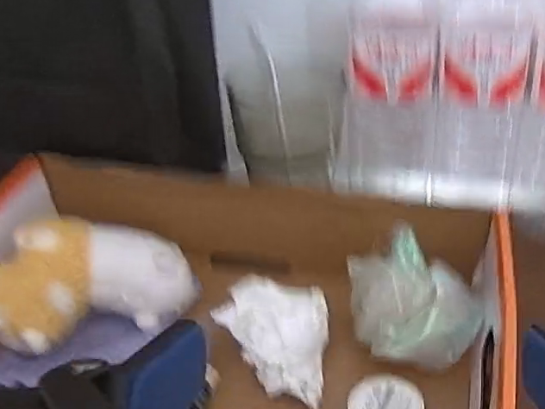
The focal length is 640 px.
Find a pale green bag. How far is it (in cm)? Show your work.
Pixel: (412, 301)
Opposite edges: (357, 257), (460, 359)
Apparent size = √((460 − 357)² + (359 − 257)²) = 145 px
Real size ≈ 8.0 cm
Distance = focal length × real size ÷ apparent size = 640 × 8.0 ÷ 145 = 35.3 cm
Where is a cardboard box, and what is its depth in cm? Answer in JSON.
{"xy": [270, 215], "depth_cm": 40.4}
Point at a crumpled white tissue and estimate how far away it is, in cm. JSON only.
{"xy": [283, 327], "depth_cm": 34.4}
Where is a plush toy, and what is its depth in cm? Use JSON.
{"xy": [89, 275], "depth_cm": 35.8}
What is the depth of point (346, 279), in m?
0.42
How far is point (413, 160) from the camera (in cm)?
45.1
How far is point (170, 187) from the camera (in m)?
0.41
